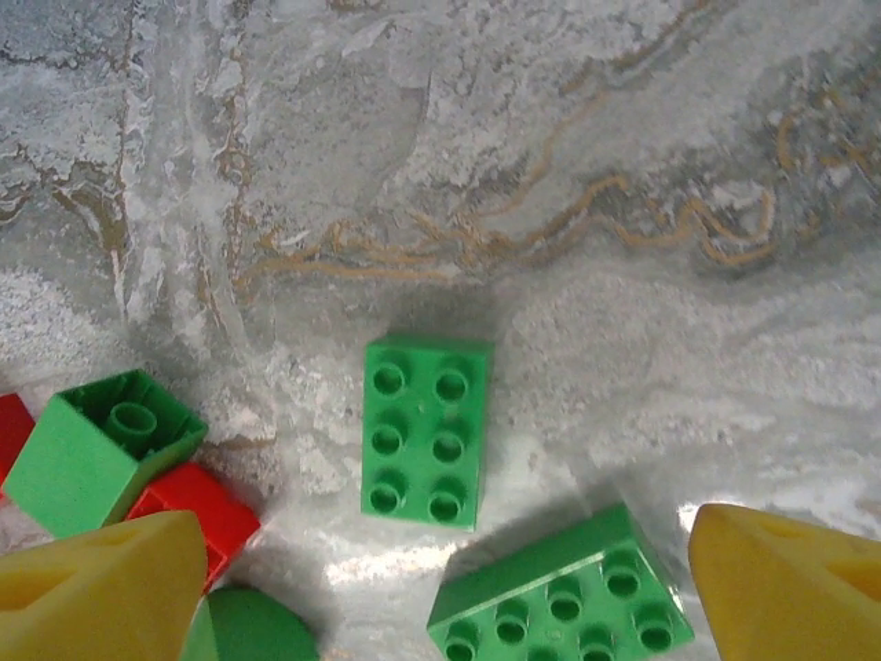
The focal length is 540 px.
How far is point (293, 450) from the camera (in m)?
0.170
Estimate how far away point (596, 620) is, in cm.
13.7
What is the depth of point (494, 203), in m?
0.146
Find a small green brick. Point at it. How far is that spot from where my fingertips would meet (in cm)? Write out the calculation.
Where the fingertips would meet: pixel (448, 534), depth ≈ 9.3 cm
Small green brick: pixel (105, 434), depth ≈ 14.5 cm
Ahead = object depth − fingertip depth = 14.5 − 9.3 = 5.2 cm
Right of the fingertips ≈ -9.3 cm
Down from the fingertips ≈ -0.7 cm
Distance = √(ahead² + right² + down²) = √(5.2² + (-9.3)² + (-0.7)²) = 10.7 cm
